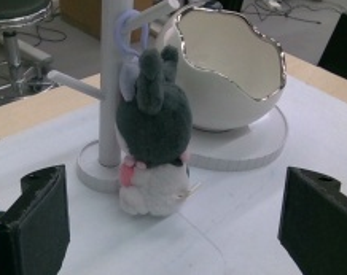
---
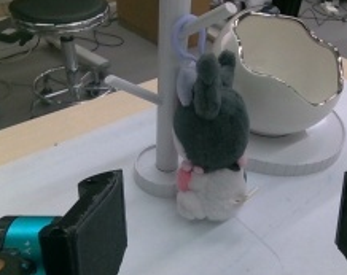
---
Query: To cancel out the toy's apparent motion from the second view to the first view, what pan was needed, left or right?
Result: left
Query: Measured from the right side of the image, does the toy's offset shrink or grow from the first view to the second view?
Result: shrink
